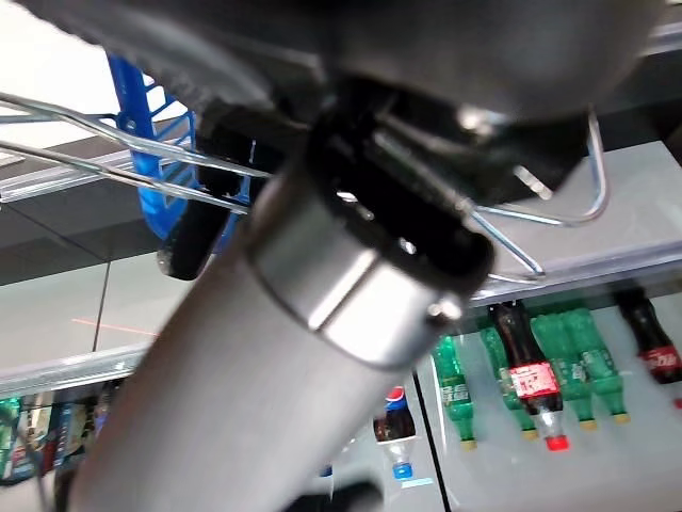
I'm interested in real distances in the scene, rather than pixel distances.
how far away is the spot at (575, 418) from the spot at (415, 447)
Write numbers in words.
three hundred twenty-one millimetres
How far are the spot at (662, 446) and the spot at (16, 164) from each other? Write numbers in words.
one thousand five hundred millimetres
What's the distance from my viewpoint to the spot at (645, 483)? Write numbers in words.
five hundred fifty-eight millimetres
In three-dimensional space, how far apart are the spot at (645, 483) and the spot at (371, 466)? Write numbers in words.
five hundred three millimetres
Please compare the spot at (575, 418) and the spot at (49, 324) and say which is nearer to the camera.
the spot at (575, 418)
Is distance camera to the spot at (415, 447) smaller than 1500 millimetres?
yes
So how far away from us is the spot at (662, 446) in this picture? Write numbers in words.
five hundred seventy-five millimetres
Distance of the spot at (16, 164) from the lens? Write numbers in words.
seven hundred thirty-one millimetres
